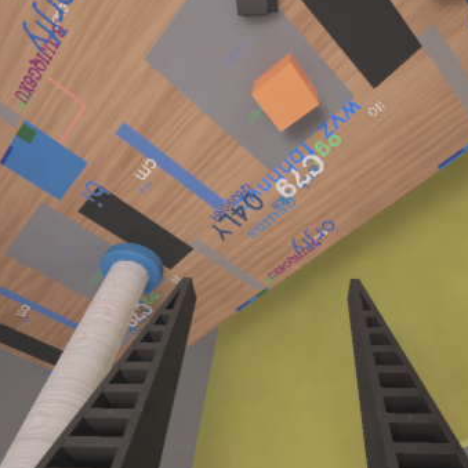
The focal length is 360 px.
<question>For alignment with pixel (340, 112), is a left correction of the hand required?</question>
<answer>no</answer>
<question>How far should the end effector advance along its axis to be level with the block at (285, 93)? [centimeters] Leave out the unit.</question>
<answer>25.8</answer>
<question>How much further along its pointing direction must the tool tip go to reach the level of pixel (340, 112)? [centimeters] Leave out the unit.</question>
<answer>30.6</answer>
